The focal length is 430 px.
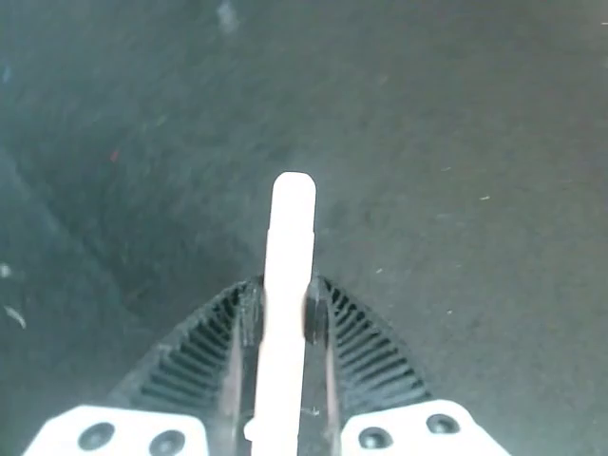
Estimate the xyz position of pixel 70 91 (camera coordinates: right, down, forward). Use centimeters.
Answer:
(-8.1, -4.7, 15.3)

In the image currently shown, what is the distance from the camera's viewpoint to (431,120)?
0.200 m

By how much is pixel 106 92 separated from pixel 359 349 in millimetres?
127

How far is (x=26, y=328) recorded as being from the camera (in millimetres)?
139

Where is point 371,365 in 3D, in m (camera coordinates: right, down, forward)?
(0.016, 0.031, 0.094)

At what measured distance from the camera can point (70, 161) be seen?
0.150 m

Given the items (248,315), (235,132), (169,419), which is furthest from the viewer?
(235,132)

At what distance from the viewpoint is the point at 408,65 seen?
0.656 feet

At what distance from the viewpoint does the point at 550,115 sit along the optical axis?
226mm

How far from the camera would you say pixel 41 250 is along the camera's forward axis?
0.471 feet

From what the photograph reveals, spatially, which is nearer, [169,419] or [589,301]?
[169,419]

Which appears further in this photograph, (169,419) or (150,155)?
(150,155)

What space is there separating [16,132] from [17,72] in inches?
0.85

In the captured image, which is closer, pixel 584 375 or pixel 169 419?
pixel 169 419

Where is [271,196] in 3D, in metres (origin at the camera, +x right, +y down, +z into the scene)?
(-0.012, -0.011, 0.170)

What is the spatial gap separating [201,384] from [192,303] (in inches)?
2.73

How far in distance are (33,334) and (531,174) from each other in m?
0.223

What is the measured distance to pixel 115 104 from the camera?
157 mm

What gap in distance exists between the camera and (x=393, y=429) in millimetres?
76

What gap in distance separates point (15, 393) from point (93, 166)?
0.077 metres

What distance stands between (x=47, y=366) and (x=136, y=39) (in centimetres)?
11.9

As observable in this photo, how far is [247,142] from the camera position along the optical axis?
16.9cm

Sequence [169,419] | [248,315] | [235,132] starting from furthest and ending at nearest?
[235,132] > [248,315] > [169,419]
